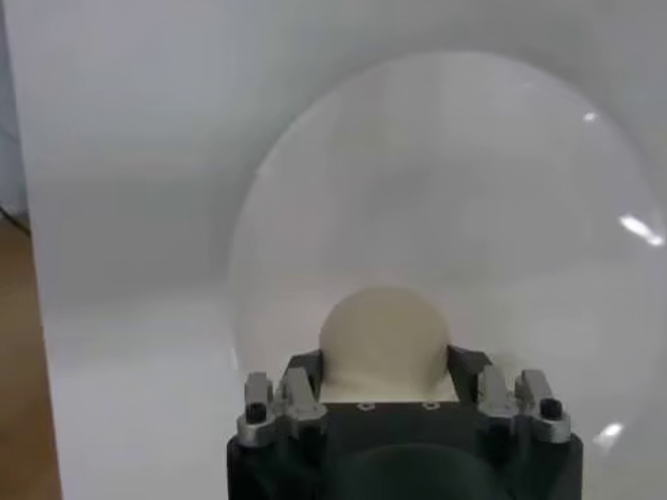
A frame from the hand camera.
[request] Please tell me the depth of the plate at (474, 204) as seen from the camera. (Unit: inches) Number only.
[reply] 12.0
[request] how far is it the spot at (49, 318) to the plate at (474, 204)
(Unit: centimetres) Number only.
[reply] 27.9
